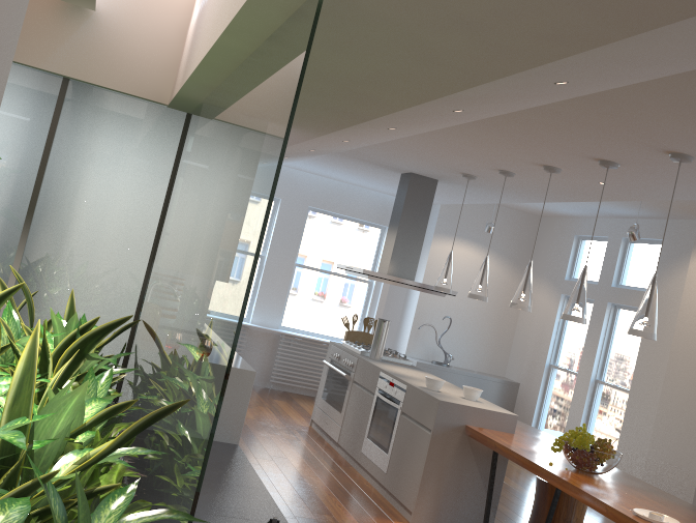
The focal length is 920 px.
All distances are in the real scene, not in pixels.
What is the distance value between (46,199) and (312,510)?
2.55 metres

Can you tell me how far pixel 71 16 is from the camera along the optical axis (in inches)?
224

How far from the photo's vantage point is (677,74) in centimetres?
337

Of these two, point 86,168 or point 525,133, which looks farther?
point 86,168

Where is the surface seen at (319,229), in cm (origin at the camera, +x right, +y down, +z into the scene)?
(-34, -38, 1096)

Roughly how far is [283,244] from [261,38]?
7374 mm

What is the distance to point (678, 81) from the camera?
345 cm

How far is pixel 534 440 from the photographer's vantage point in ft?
20.2

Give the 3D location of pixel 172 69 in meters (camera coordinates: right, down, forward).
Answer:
(-1.11, -1.21, 5.86)

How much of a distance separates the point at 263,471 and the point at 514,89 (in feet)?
13.1

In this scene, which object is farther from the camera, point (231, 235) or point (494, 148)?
point (494, 148)

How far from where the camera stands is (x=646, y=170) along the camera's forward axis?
17.7 ft

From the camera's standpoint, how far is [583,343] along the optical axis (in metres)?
9.66

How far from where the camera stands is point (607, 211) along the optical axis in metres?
9.03

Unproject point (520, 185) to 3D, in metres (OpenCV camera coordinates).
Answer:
(1.41, -0.62, 7.41)

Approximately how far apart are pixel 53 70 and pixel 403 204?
11.6 feet

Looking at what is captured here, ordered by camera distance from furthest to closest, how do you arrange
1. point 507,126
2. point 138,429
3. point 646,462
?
1. point 646,462
2. point 507,126
3. point 138,429

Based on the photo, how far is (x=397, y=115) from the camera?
4356 mm

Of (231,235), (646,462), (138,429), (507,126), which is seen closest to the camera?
(138,429)

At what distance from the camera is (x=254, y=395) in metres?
10.0

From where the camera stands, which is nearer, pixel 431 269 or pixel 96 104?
pixel 96 104

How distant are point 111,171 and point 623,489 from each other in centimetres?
362

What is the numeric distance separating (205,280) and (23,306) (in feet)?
8.81
